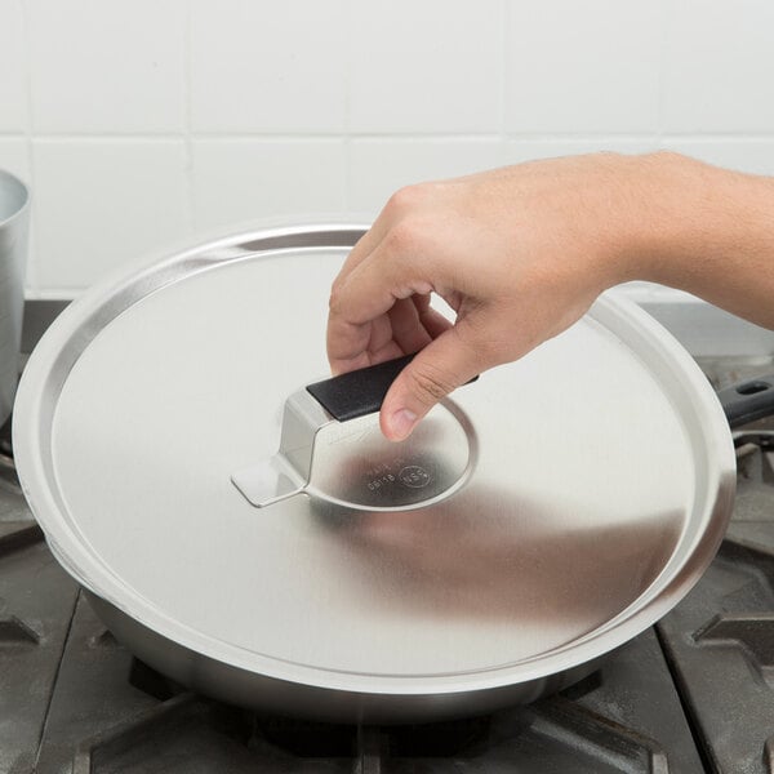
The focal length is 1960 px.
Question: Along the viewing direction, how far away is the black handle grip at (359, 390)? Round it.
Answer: Around 95 centimetres.

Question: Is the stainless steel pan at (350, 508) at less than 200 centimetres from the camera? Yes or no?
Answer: Yes.

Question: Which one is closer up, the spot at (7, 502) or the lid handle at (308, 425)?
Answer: The lid handle at (308, 425).

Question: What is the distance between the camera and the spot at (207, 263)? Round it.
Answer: Around 113 centimetres.

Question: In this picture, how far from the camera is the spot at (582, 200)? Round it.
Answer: Around 94 centimetres.

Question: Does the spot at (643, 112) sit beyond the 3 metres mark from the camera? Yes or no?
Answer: No.

